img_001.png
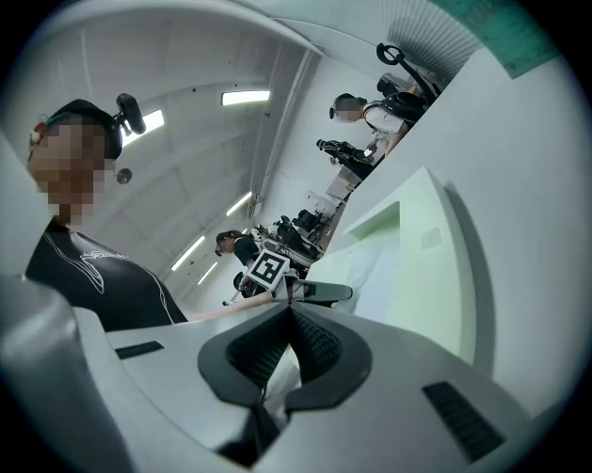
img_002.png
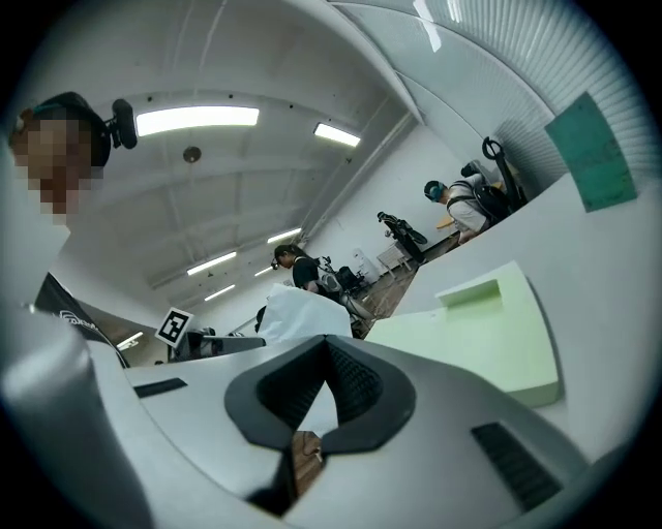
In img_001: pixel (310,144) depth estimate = 13 feet.
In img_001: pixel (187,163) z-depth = 9 feet.
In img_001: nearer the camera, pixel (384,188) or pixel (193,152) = Pixel (384,188).
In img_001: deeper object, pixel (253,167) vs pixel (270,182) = Pixel (270,182).
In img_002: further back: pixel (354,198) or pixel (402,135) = Pixel (354,198).
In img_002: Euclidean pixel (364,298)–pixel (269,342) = 14 feet.
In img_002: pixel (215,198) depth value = 10 feet.
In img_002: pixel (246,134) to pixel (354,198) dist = 12 feet.
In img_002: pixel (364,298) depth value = 14 feet.
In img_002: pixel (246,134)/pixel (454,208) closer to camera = Pixel (454,208).
